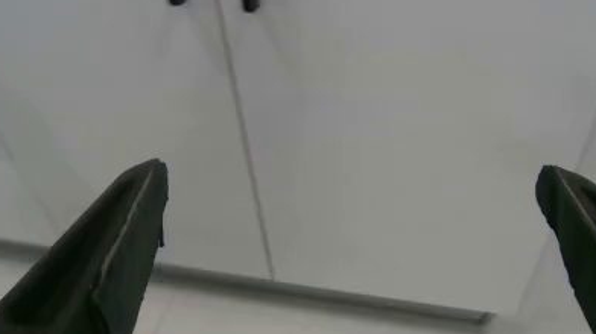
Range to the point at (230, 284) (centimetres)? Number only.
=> 97
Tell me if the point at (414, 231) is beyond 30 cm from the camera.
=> Yes.
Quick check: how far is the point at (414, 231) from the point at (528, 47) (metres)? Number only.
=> 0.30
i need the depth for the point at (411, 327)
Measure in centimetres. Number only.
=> 87
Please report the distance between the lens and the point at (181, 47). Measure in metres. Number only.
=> 0.58
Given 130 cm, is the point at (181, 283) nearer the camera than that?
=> Yes.
